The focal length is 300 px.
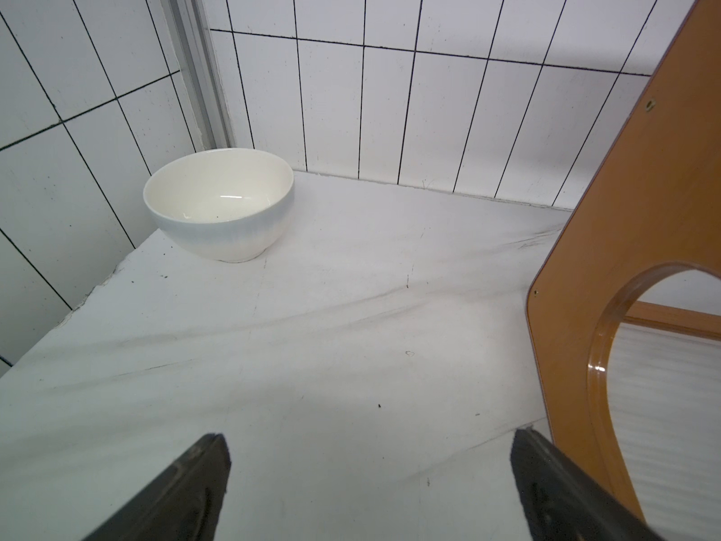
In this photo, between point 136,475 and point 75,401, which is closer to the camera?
point 136,475

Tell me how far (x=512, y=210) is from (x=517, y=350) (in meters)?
0.194

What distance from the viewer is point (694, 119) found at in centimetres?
13.4

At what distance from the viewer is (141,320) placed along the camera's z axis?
0.745ft

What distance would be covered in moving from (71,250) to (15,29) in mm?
153

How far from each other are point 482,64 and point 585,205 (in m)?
0.208

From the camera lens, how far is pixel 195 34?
34.2 cm

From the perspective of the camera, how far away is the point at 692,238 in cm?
12.6

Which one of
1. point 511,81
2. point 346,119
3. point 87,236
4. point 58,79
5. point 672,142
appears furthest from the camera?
point 346,119

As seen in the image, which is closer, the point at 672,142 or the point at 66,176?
the point at 672,142

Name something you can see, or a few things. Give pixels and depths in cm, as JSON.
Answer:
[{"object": "orange-brown wooden stepped shelf", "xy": [663, 210], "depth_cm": 14.2}]

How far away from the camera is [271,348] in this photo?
0.216 m

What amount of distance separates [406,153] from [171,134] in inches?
11.39

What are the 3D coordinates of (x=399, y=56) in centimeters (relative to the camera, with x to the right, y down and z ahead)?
(4.3, -22.2, 33.7)

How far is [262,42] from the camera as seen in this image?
0.349 m

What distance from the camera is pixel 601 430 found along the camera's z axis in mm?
159

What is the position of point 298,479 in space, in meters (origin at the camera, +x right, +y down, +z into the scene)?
(-0.034, 0.107, 0.164)

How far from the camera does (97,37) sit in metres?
0.269
